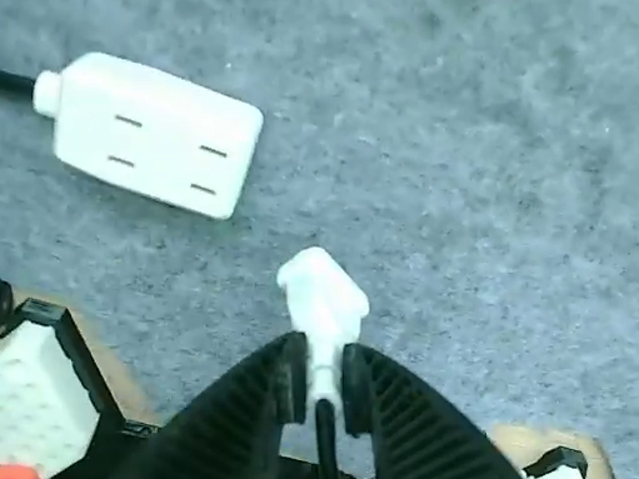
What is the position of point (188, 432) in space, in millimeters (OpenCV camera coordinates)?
(-22, 32, 95)

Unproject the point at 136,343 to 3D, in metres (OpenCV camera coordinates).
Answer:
(-0.066, 0.038, 0.210)

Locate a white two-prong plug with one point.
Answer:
(323, 304)

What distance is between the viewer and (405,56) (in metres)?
0.153

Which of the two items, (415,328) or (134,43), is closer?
(134,43)

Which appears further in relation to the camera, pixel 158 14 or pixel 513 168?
pixel 513 168

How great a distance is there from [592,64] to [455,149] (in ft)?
0.142

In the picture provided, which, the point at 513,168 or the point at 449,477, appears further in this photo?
the point at 513,168

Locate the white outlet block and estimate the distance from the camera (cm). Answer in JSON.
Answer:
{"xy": [153, 136], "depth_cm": 14.7}

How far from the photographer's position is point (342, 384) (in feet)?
0.404

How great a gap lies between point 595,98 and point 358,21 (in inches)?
2.81

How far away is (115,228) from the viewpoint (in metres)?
0.184

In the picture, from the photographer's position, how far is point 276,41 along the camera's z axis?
0.152 metres

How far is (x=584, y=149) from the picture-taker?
166mm

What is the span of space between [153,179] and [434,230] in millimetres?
87

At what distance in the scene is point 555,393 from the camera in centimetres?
22.4

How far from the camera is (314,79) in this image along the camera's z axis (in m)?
0.157

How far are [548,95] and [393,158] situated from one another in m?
0.047

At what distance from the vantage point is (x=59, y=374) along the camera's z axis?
8.10 inches
